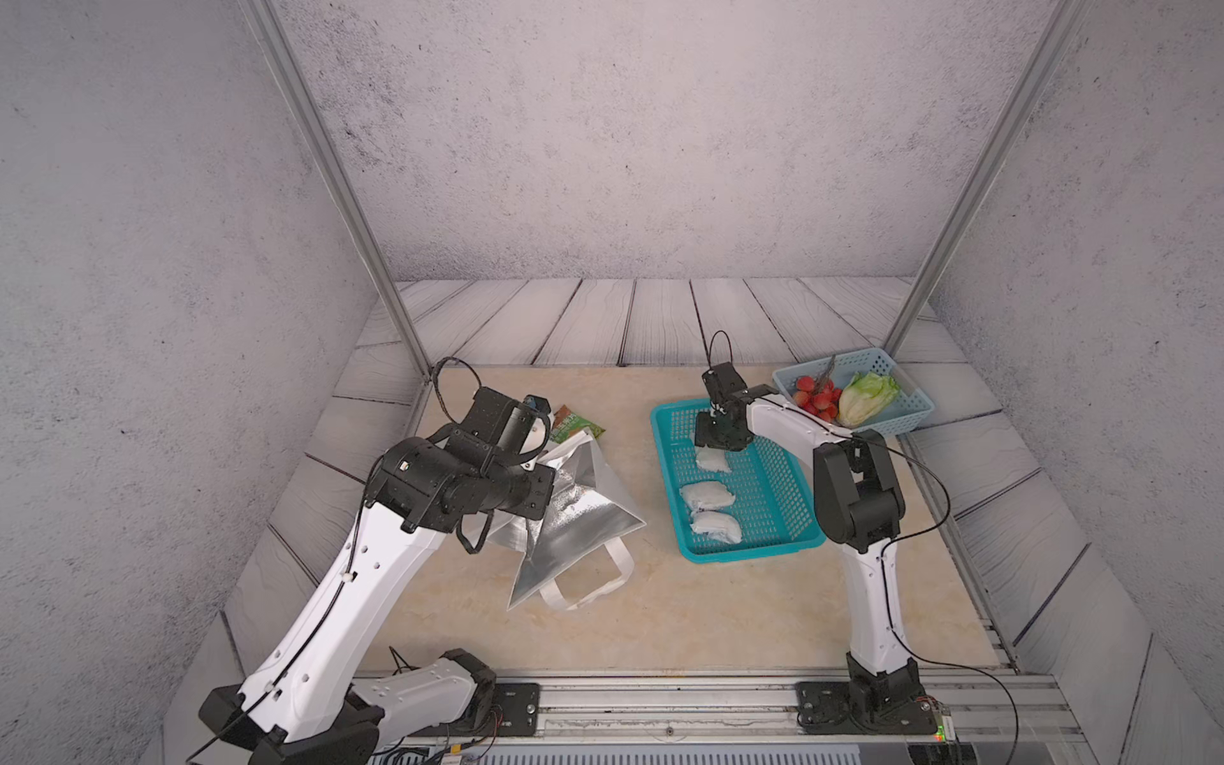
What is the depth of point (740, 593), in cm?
87.0
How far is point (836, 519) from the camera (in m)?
0.591
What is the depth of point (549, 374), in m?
1.241
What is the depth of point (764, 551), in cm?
80.4
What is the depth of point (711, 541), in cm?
93.7
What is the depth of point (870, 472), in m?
0.631
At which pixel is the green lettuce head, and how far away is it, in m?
(866, 394), 1.086 m
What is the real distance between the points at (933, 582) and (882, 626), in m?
0.345
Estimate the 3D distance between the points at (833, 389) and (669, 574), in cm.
59.9
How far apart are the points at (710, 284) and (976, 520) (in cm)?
71.8
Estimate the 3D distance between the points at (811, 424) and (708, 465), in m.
0.349
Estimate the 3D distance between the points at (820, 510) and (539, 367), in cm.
84.1
